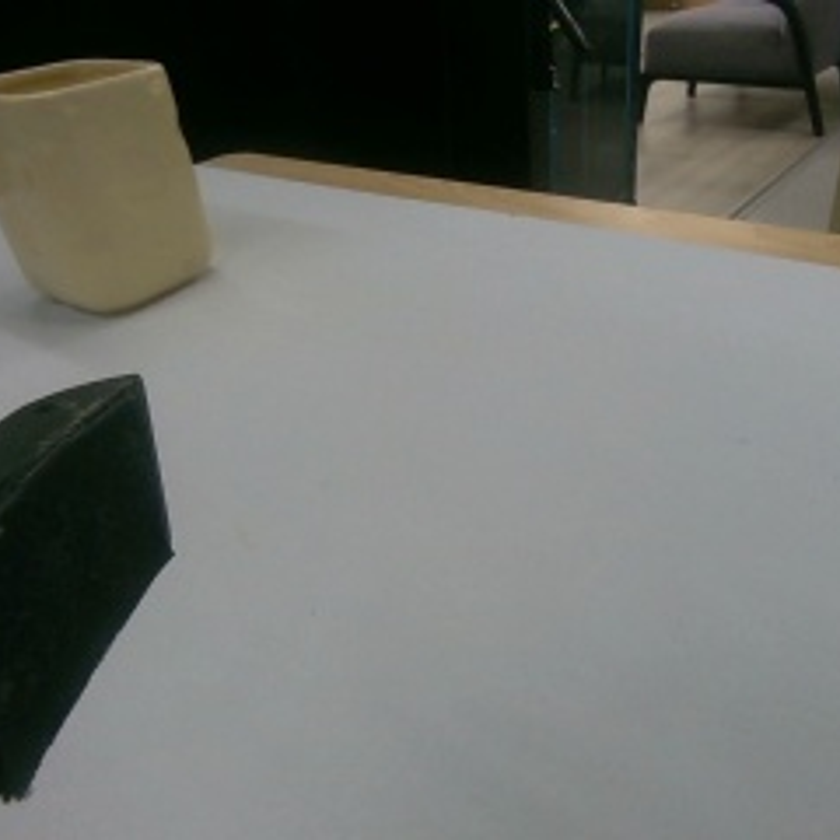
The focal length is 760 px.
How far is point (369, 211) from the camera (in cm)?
51.9
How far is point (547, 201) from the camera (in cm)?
56.5
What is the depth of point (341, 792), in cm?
17.3
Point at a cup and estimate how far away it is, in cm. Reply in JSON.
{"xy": [71, 134], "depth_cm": 34.7}
